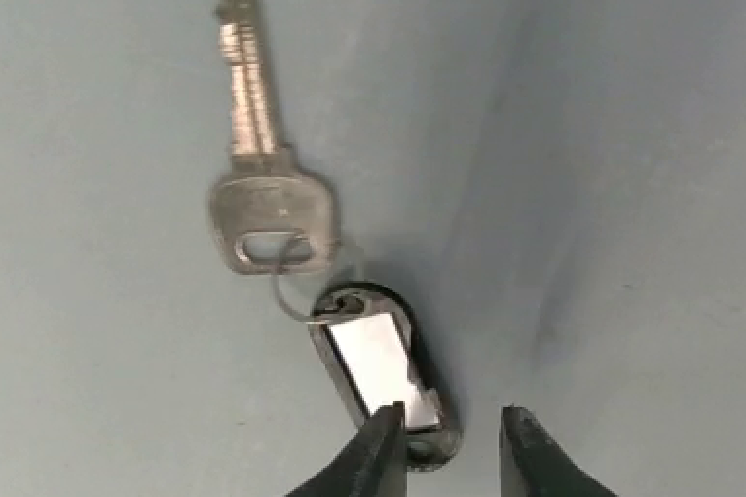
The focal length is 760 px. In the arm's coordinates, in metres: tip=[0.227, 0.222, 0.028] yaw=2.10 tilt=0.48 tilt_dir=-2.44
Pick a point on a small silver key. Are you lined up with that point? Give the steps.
Small silver key: pixel (275, 213)
Going straight down, the gripper lands at: (459, 390)
Error right in the image ≈ -0.035 m
Error up in the image ≈ 0.039 m
Image right, in the arm's axes = (cos(yaw), sin(yaw)) = (cos(2.10), sin(2.10)) = (-0.505, 0.863)
Image up, in the arm's axes = (-sin(yaw), cos(yaw)) = (-0.863, -0.505)
Move = error right × image right + error up × image up = -0.035 × (-0.505, 0.863) + 0.039 × (-0.863, -0.505) = (-0.016, -0.050) m
New position = tip + move = (0.227, 0.222) + (-0.016, -0.050) = (0.211, 0.172) m
Distance to move = √((-0.016)² + (-0.050)²) = 0.052 m
Lined up (within 0.02 m)? 0.052 ≥ 0.02, so no
